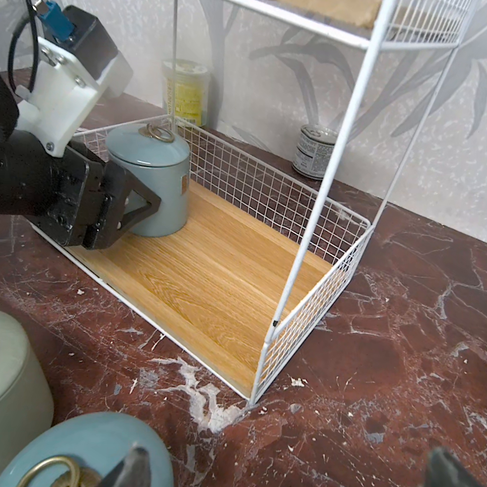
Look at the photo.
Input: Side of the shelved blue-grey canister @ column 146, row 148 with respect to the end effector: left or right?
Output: left
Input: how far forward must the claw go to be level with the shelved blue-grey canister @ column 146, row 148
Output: approx. 283 millimeters
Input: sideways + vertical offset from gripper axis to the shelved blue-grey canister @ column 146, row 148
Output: 141 millimeters to the left; 42 millimeters up
